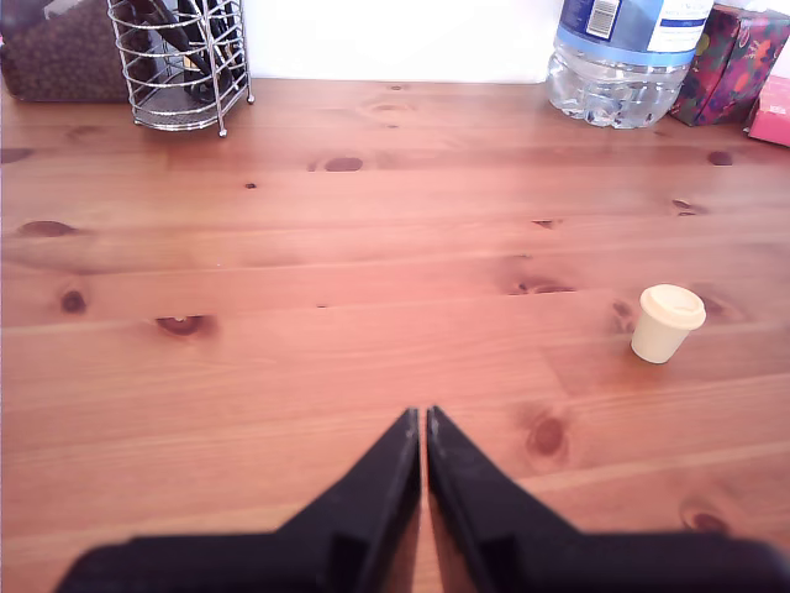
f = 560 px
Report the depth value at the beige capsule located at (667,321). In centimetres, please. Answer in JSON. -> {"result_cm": 32.9}
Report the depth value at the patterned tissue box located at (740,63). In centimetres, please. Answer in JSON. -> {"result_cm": 63.0}
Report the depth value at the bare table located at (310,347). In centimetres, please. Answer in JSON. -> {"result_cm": 34.1}
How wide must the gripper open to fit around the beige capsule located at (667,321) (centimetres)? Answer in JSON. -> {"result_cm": 4.9}
